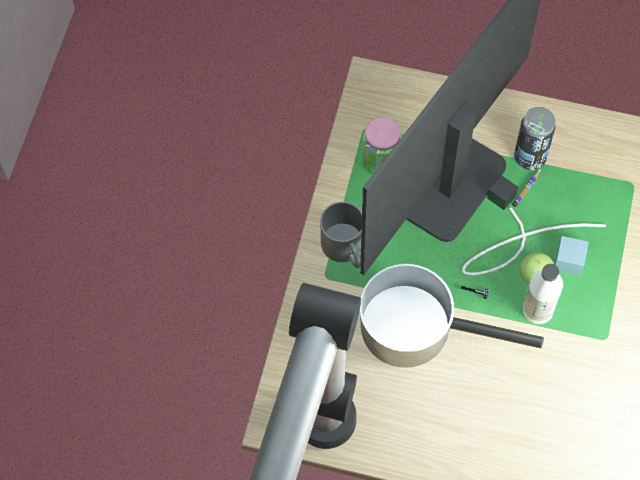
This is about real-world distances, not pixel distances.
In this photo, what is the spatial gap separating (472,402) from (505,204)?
1.304 ft

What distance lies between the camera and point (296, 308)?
2161 mm

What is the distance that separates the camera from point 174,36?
3946mm

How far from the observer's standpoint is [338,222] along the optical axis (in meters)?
2.784

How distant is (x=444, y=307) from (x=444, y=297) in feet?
0.114

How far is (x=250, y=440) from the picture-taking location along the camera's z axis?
2618mm

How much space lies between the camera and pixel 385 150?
2.737 meters

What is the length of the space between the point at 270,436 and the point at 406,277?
667 millimetres

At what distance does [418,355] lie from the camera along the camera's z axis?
2614 millimetres

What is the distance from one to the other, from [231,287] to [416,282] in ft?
3.308

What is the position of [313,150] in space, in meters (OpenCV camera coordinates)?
(-0.017, -0.235, 3.794)

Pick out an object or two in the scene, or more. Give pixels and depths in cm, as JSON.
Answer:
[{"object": "monitor", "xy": [440, 143], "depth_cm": 260.2}, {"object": "bottle", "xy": [543, 294], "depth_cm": 258.4}]

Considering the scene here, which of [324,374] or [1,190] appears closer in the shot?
[324,374]

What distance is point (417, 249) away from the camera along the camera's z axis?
277.0 centimetres

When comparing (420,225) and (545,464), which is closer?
(545,464)

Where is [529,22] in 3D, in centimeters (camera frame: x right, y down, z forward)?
(38.9, -40.3, 268.6)

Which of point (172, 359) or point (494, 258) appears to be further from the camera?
point (172, 359)

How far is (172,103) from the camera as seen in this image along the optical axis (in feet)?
12.660
